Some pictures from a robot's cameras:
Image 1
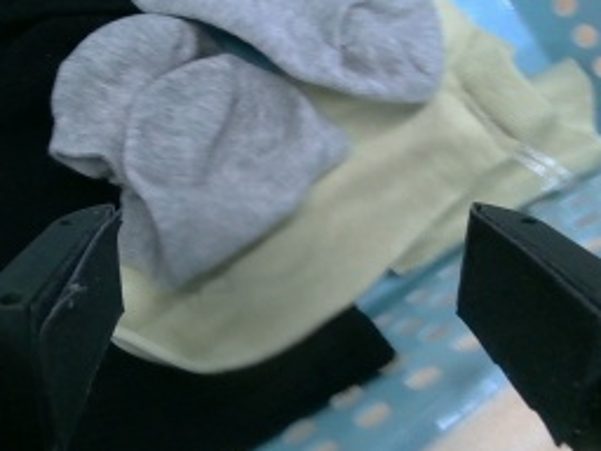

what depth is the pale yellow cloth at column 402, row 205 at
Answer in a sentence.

From where the picture was taken, the pale yellow cloth at column 402, row 205 is about 0.186 meters away.

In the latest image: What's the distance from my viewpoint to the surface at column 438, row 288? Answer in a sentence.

The estimated depth of the surface at column 438, row 288 from the camera is 0.175 meters.

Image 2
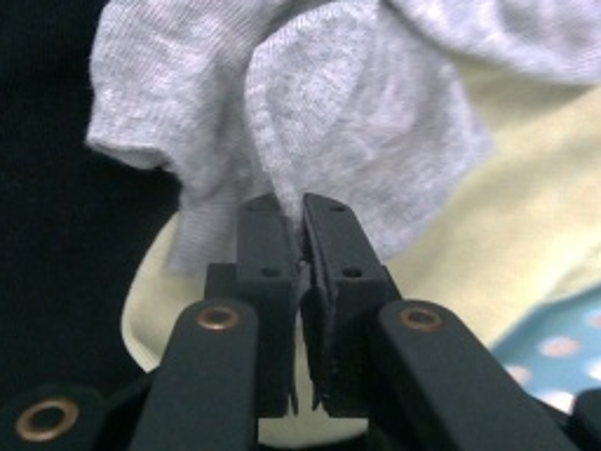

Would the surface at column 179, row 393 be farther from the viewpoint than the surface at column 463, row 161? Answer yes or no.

No

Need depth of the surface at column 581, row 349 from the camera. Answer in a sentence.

The camera is separated from the surface at column 581, row 349 by 0.134 meters.

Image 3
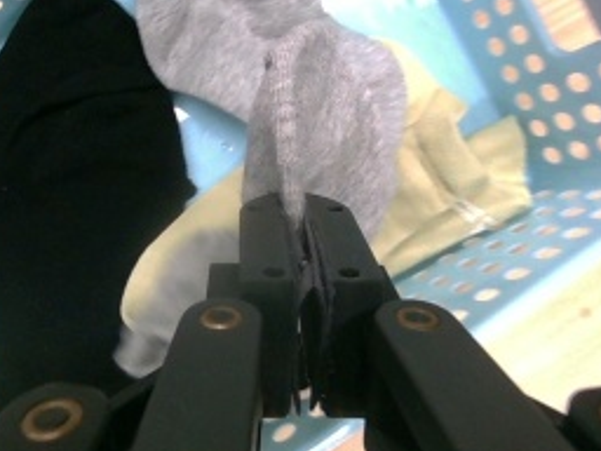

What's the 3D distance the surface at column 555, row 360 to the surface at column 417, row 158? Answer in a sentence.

A straight line from the surface at column 555, row 360 to the surface at column 417, row 158 would be 0.139 meters long.

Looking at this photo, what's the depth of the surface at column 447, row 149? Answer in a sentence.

In camera coordinates, the surface at column 447, row 149 has a depth of 0.239 meters.

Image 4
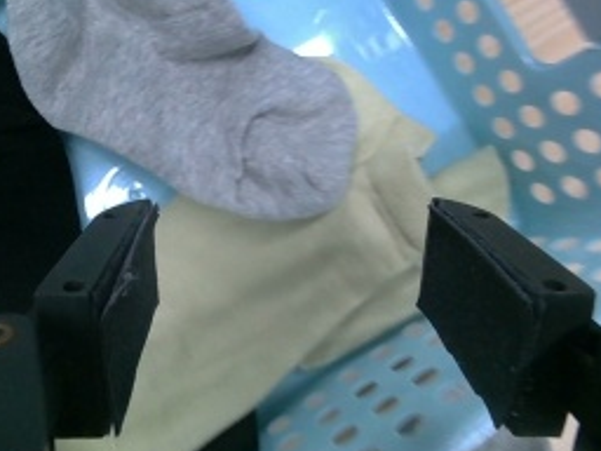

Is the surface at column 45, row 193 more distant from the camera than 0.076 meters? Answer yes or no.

Yes

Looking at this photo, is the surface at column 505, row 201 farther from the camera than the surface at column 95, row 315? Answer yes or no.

Yes

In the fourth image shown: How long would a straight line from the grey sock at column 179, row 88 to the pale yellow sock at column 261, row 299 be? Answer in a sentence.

The 3D distance between the grey sock at column 179, row 88 and the pale yellow sock at column 261, row 299 comes to 0.084 meters.

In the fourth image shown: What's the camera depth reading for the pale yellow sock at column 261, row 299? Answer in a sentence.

The pale yellow sock at column 261, row 299 lies at roughly 0.190 meters from the camera.

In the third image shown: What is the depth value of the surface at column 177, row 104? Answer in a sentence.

As far as I can tell, the surface at column 177, row 104 is 0.231 meters from the camera.

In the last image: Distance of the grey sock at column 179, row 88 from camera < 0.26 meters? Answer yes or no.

Yes

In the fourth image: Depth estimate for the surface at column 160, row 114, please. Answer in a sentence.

Seen from the camera, the surface at column 160, row 114 lies at a depth of 0.173 meters.

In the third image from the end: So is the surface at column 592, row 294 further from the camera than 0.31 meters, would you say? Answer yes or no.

No

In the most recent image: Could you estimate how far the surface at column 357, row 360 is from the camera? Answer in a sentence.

The distance between the camera and the surface at column 357, row 360 comes out to 0.194 meters.

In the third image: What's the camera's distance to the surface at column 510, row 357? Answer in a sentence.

The surface at column 510, row 357 is at a depth of 0.284 meters.

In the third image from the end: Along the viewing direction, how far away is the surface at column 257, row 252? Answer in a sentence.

In camera coordinates, the surface at column 257, row 252 has a depth of 0.086 meters.

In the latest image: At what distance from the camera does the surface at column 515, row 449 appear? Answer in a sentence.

The distance between the camera and the surface at column 515, row 449 comes out to 0.215 meters.

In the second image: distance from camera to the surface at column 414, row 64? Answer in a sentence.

The surface at column 414, row 64 has a depth from the camera of 0.107 meters.

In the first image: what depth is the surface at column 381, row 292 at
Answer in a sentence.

The photo places the surface at column 381, row 292 at a depth of 0.188 meters.

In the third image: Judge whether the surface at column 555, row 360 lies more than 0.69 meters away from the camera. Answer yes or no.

No

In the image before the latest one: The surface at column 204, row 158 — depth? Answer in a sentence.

From the lens, the surface at column 204, row 158 is about 0.235 meters away.

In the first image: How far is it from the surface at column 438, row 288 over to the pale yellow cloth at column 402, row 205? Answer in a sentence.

The distance from the surface at column 438, row 288 to the pale yellow cloth at column 402, row 205 is 0.031 meters.

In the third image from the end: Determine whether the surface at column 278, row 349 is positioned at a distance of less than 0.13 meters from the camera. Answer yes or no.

Yes

